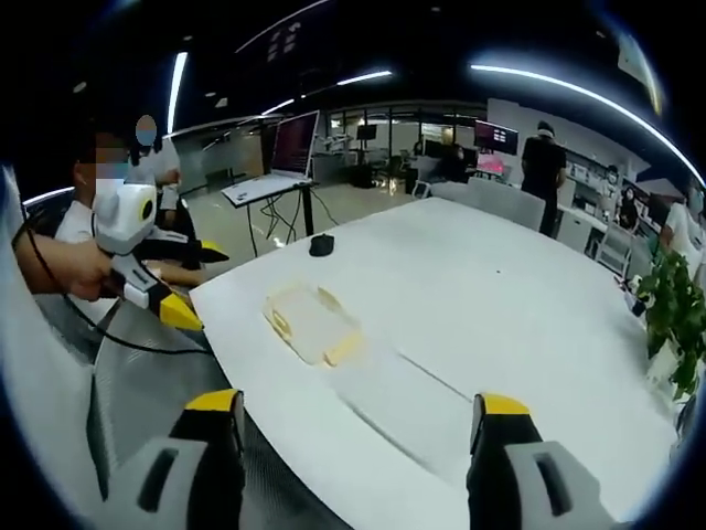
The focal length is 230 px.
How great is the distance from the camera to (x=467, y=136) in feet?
11.904

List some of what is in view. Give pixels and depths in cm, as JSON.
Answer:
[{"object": "open laptop", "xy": [285, 155], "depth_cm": 78.6}, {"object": "lid", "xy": [392, 387], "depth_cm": 27.7}, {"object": "container", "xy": [313, 324], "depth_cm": 37.7}]

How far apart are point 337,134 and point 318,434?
238.85 inches

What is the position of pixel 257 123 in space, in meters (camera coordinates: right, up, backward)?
(-2.404, 3.922, -4.424)

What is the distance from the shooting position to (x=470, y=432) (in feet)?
0.688

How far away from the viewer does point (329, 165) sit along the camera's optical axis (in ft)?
15.516

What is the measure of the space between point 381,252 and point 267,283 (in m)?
0.291

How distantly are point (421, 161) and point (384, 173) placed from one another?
2.275 m

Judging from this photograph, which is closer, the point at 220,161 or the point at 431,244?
the point at 431,244

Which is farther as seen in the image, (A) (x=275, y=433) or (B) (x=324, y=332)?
(B) (x=324, y=332)

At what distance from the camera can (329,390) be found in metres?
0.275

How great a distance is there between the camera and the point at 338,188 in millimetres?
4545

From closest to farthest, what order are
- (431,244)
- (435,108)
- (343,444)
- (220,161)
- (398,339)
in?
(343,444) → (398,339) → (431,244) → (435,108) → (220,161)

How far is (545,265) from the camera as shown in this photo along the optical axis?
1.772ft

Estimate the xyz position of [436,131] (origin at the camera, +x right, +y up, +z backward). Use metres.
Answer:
(1.725, 3.141, -3.945)

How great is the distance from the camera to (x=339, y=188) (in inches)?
178.90

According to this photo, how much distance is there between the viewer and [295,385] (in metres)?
0.279

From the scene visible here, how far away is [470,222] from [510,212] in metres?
0.328
